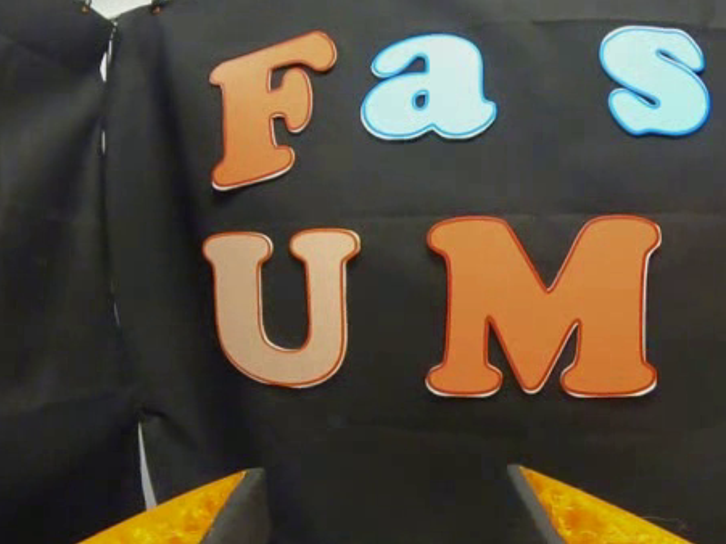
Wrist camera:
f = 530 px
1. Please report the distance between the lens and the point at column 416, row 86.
86.2 centimeters.
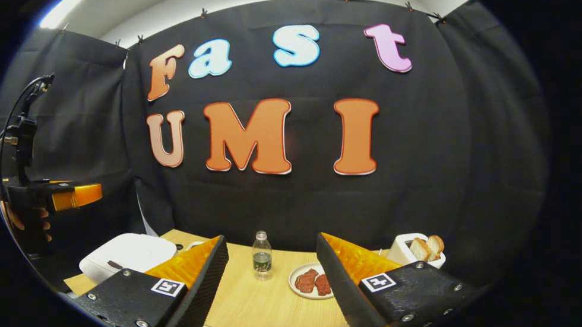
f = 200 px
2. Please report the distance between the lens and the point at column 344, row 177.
70.1 centimeters.
